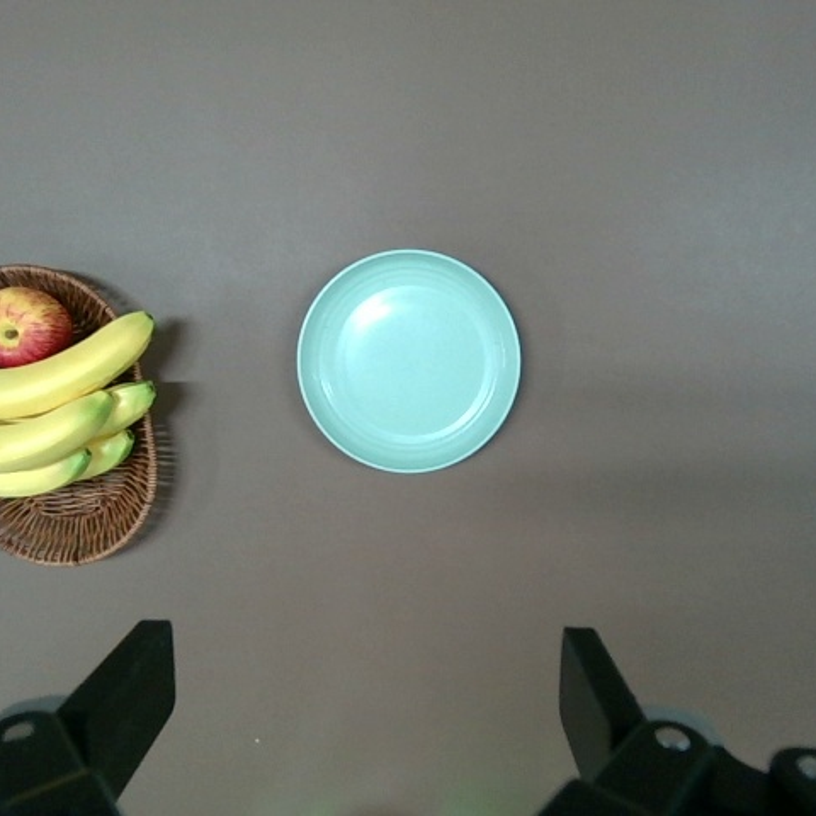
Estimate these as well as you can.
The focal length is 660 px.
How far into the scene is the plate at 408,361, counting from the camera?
61 centimetres.
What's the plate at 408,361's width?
20 centimetres.
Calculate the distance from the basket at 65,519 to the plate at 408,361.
37 centimetres.
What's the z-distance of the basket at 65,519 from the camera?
64 centimetres.
